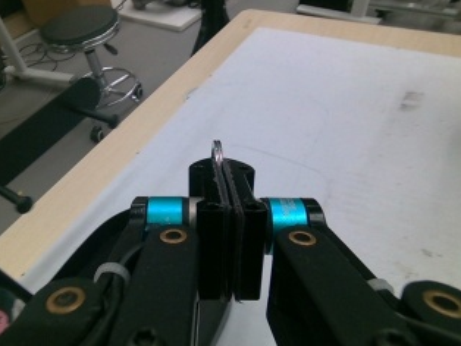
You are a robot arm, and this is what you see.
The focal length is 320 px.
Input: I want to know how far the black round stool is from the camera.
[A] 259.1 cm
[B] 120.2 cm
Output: B
